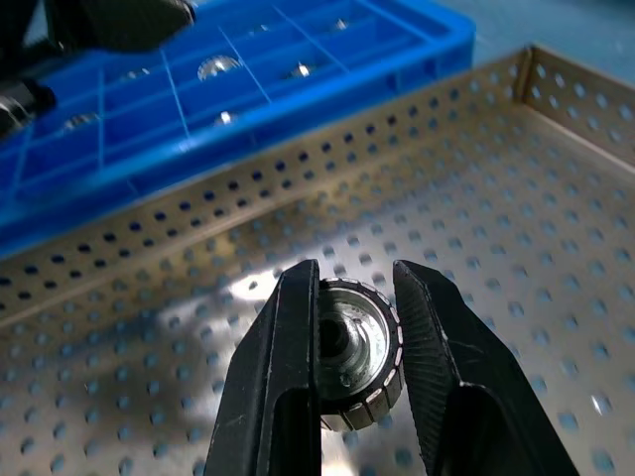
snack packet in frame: No
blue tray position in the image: (x=198, y=90)
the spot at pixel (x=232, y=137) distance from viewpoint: 0.24 m
